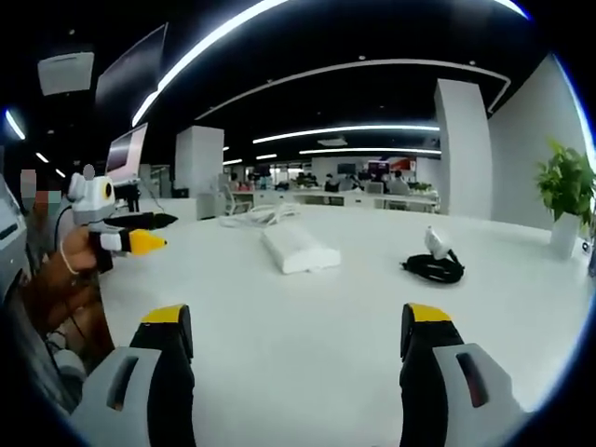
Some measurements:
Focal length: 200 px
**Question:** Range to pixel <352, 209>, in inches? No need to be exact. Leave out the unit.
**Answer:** 41

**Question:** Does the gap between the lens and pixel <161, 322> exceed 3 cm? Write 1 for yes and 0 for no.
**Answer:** 1

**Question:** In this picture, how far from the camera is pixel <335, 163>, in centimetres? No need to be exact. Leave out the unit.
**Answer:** 492

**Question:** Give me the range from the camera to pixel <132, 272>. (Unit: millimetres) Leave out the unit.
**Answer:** 250

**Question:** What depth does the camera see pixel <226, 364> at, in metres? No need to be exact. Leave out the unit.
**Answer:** 0.12

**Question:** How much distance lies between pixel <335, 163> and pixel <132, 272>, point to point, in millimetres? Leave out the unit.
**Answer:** 5132

